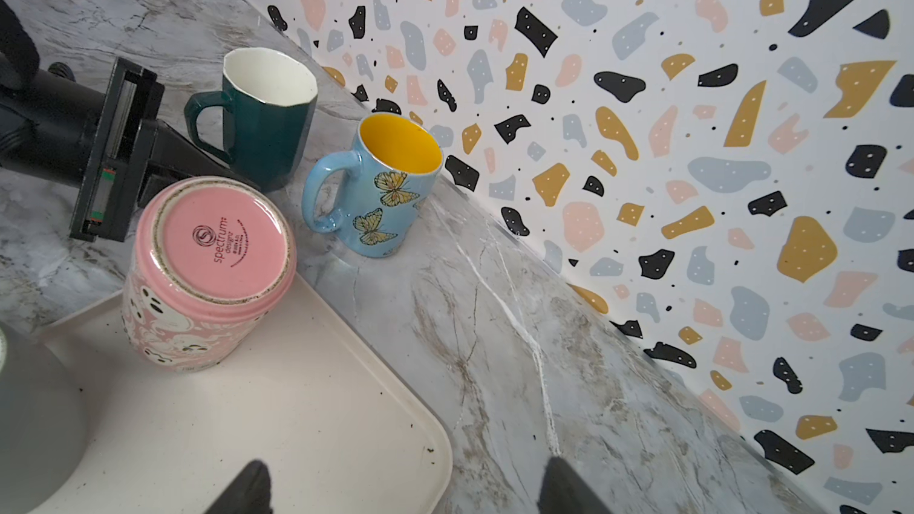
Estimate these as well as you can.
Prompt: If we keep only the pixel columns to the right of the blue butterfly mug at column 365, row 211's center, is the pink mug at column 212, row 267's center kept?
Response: no

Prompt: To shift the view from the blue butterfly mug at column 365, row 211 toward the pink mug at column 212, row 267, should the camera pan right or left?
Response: left

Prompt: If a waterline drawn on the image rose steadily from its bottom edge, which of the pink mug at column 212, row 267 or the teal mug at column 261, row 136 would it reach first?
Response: the pink mug

